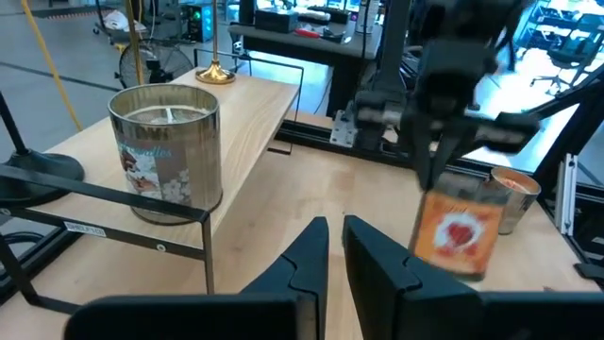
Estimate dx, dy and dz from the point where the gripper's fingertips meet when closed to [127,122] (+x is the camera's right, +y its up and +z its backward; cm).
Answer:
(-12.2, 5.1, -8.3)

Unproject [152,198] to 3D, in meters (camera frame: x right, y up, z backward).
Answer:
(-0.107, -0.018, -0.214)

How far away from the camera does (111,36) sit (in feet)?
12.344

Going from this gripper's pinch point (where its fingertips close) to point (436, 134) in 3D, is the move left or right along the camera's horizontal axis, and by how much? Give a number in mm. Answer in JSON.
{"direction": "right", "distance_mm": 130}

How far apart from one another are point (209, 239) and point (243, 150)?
0.146 metres

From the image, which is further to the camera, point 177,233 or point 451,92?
point 451,92

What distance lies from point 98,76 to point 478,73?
3559 millimetres

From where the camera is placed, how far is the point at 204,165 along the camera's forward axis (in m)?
0.228

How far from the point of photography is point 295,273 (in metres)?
0.065

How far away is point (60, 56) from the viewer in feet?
10.733

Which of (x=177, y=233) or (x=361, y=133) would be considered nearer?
(x=177, y=233)

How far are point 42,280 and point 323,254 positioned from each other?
41.3 centimetres

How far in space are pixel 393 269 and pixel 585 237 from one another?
83.4 centimetres

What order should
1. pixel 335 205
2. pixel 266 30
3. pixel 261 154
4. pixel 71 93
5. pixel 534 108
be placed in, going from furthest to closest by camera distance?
1. pixel 71 93
2. pixel 266 30
3. pixel 534 108
4. pixel 335 205
5. pixel 261 154

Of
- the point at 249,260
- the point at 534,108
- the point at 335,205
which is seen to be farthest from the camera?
the point at 534,108

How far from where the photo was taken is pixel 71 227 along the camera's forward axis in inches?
9.25

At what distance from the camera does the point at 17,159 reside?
0.238m

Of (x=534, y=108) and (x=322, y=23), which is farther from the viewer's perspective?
(x=322, y=23)

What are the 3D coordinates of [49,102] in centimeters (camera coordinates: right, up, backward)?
(-204.5, 57.0, -242.4)

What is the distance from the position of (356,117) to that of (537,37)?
567.2cm

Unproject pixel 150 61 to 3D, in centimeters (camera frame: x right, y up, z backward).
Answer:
(-111.8, 81.0, -220.2)

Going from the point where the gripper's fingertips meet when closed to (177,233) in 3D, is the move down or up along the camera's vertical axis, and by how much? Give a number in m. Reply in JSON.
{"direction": "down", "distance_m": 0.027}

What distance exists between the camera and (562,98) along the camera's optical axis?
1.757 ft

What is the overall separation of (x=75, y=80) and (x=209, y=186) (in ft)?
11.007

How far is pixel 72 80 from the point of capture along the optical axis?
9.010ft

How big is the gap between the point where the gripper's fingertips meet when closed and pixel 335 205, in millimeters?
418

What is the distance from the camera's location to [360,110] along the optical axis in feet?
1.140
